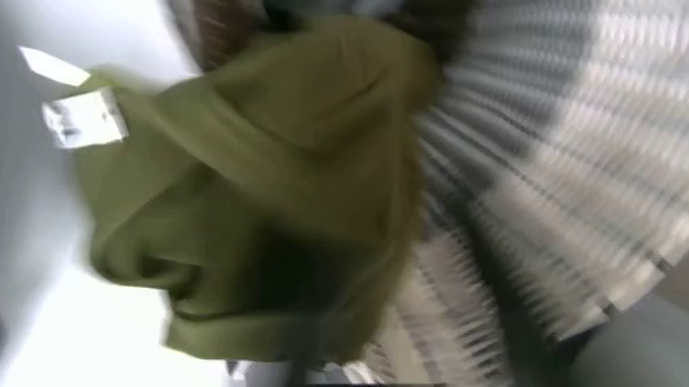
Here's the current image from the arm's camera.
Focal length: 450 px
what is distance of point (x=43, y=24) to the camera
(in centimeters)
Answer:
48.1 cm
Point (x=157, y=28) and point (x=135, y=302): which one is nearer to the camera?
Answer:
point (x=157, y=28)
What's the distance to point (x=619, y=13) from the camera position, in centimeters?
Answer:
32.1 cm
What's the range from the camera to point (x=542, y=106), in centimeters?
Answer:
38.1 cm
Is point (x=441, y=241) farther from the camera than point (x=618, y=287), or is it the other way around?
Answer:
point (x=441, y=241)
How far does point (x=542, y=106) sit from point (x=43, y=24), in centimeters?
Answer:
51.9 cm
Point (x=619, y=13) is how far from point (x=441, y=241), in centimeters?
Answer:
22.3 cm
